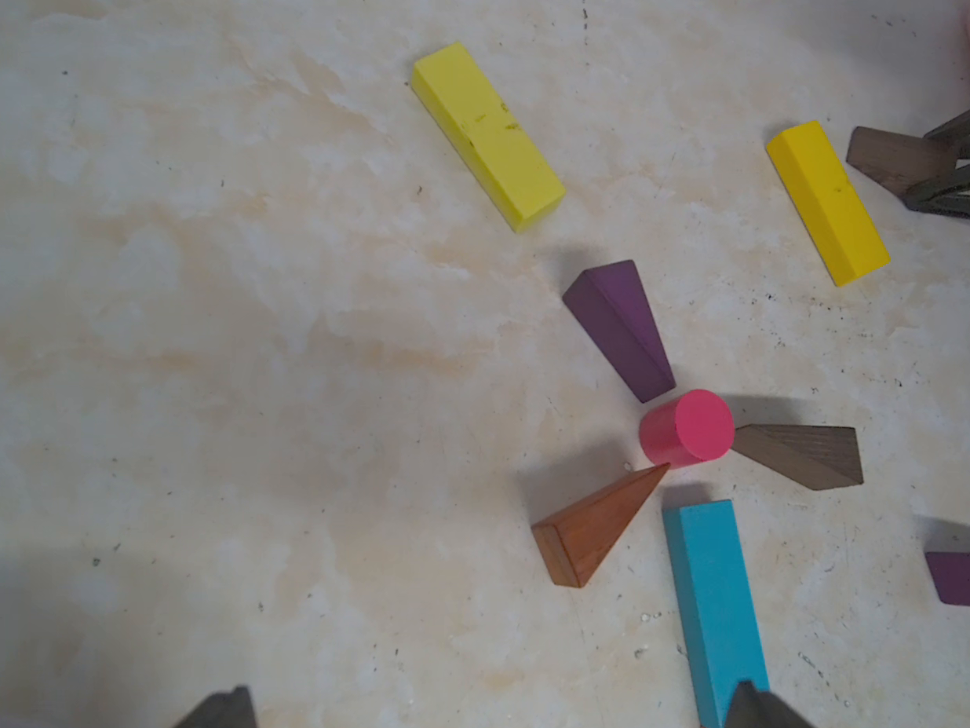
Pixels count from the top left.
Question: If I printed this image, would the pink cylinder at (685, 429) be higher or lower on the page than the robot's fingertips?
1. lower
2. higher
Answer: 2

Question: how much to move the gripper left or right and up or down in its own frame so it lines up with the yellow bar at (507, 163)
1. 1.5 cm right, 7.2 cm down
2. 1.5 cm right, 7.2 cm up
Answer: 2

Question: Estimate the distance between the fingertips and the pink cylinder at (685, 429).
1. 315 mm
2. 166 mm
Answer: 2

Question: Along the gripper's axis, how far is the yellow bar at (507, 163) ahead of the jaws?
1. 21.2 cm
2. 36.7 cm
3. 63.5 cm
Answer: 1

